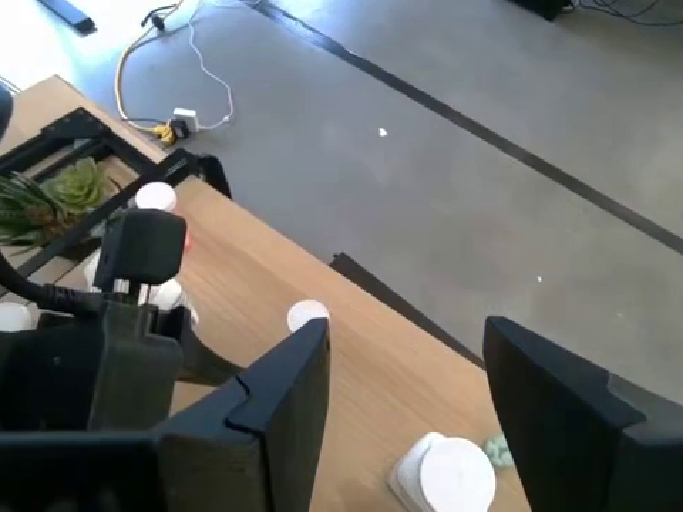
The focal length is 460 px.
1. Which is at a greater distance from the camera, the surface at column 14, row 317 or the surface at column 114, row 172? Answer in a sentence.
In terms of distance to the camera, between the surface at column 14, row 317 and the surface at column 114, row 172 the larger belongs to the surface at column 114, row 172.
2. Report the depth value at the surface at column 316, row 30. Answer in a sentence.
The picture puts the surface at column 316, row 30 at a depth of 218 cm.
3. Distance, the surface at column 316, row 30 to the surface at column 14, row 317? Answer in a sentence.
The Euclidean distance from the surface at column 316, row 30 to the surface at column 14, row 317 measures 220 cm.
4. Is distance camera to the surface at column 384, row 110 smaller than 420 cm?
Yep.
5. Between the surface at column 473, row 36 and the surface at column 430, row 282, how far is it? Answer in a sentence.
The Euclidean distance from the surface at column 430, row 282 to the surface at column 473, row 36 measures 142 cm.
